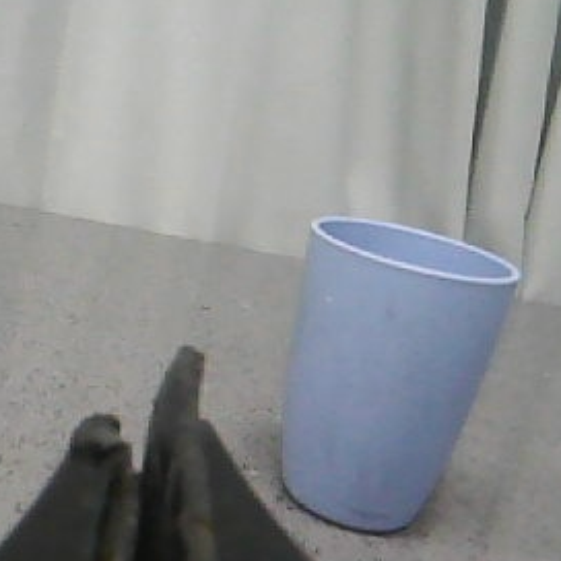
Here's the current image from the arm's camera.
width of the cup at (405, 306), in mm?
I'd estimate 67mm.

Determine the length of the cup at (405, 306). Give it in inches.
That's around 4.8in.

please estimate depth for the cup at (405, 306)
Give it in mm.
Somewhere near 348mm.

